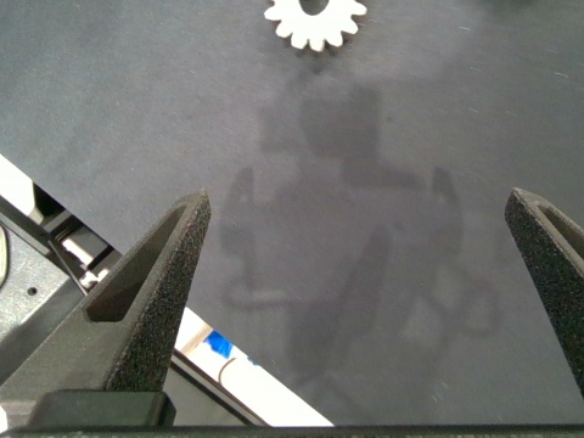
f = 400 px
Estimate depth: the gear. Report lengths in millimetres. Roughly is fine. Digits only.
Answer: 162
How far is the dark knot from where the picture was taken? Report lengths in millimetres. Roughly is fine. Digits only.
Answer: No dark knot in this image
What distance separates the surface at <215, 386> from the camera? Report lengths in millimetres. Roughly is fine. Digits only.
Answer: 294
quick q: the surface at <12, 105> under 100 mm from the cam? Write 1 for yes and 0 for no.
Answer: 0
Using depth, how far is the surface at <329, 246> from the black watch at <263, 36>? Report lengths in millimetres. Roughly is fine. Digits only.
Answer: Can't see any black watch
